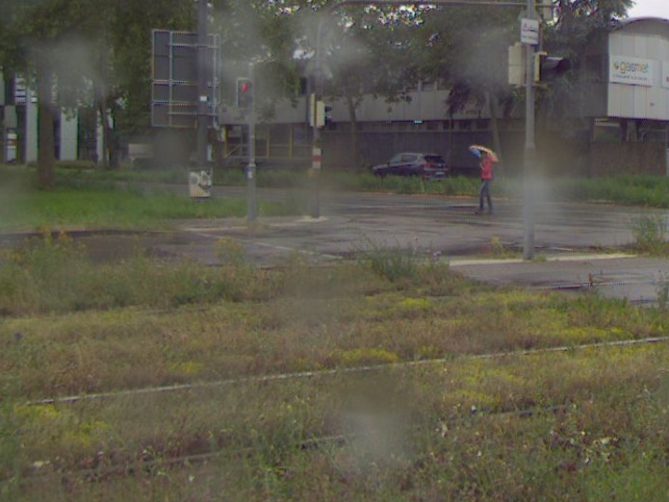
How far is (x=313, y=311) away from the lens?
910cm

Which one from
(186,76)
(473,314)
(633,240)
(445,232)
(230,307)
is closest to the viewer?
(473,314)

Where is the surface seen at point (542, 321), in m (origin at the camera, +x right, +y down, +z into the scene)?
(1.76, 0.56, 8.61)

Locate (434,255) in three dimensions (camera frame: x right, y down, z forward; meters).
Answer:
(1.27, 0.06, 12.97)

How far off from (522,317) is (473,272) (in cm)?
331

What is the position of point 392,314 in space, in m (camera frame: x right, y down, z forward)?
(0.49, 0.49, 8.44)

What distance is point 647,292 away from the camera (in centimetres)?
962

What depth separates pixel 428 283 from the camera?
10.7 m

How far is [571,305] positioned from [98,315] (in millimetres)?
4061

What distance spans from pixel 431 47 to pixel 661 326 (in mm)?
42435

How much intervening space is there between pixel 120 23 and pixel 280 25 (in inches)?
837

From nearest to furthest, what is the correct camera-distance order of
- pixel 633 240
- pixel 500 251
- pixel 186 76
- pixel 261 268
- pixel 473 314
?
pixel 473 314 → pixel 261 268 → pixel 500 251 → pixel 633 240 → pixel 186 76

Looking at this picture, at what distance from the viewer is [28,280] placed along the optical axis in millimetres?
10102

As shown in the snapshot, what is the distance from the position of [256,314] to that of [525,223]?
6.60 m

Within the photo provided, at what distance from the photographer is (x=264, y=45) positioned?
6682 centimetres

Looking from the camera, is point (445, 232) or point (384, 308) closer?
point (384, 308)

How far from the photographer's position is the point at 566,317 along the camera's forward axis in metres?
8.82

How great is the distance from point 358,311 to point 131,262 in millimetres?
2858

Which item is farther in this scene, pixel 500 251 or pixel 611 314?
pixel 500 251

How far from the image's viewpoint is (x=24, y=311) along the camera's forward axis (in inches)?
352

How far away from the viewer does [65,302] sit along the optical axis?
9.64 metres

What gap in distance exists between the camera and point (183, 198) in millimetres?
28027

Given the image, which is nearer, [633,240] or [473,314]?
[473,314]
